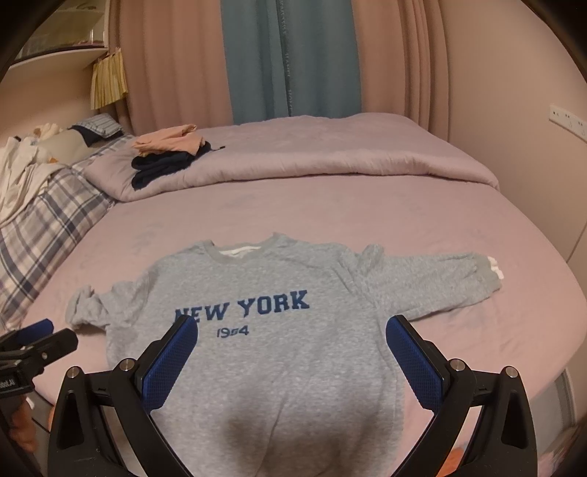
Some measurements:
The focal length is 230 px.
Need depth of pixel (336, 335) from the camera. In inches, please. 10 inches
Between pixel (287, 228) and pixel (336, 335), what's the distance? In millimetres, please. 273 millimetres
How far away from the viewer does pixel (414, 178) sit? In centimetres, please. 64 centimetres
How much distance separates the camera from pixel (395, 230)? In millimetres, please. 444 millimetres
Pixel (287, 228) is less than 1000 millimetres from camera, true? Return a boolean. true
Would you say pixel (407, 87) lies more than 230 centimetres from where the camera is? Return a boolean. false
